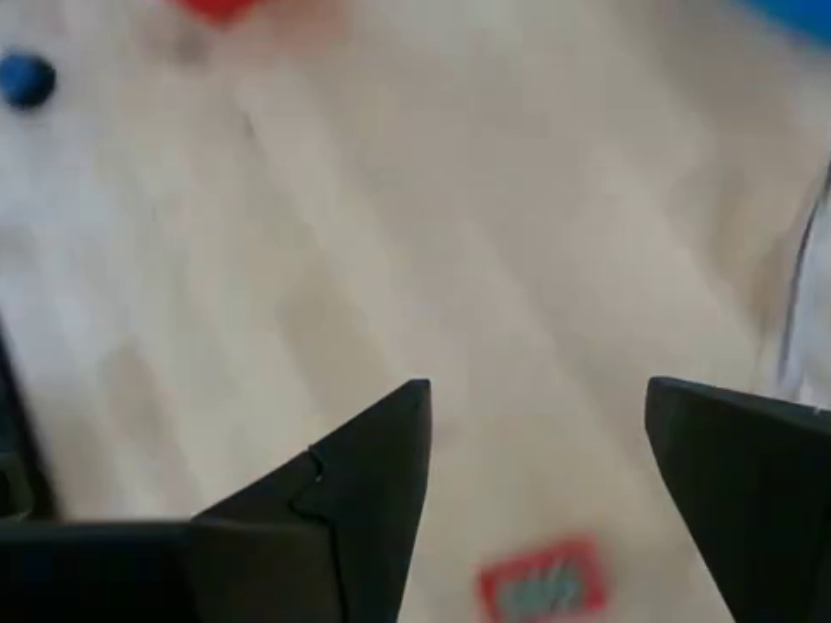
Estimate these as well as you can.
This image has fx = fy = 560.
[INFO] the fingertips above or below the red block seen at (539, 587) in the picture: above
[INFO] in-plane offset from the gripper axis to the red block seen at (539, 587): right by 1.3 cm, down by 17.7 cm
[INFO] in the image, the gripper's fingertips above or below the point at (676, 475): above
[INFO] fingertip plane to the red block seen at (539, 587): 12.2 cm
